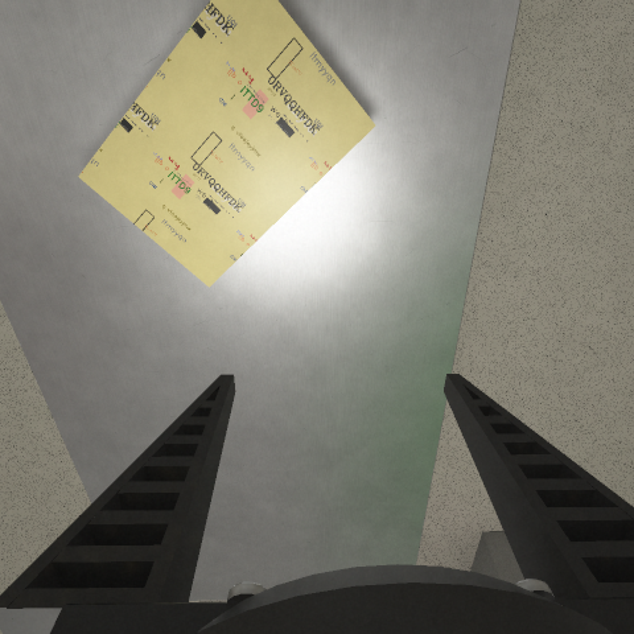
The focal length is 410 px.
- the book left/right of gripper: left
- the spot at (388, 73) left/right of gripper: right
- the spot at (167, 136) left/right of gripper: left
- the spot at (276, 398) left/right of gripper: left
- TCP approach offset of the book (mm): 290
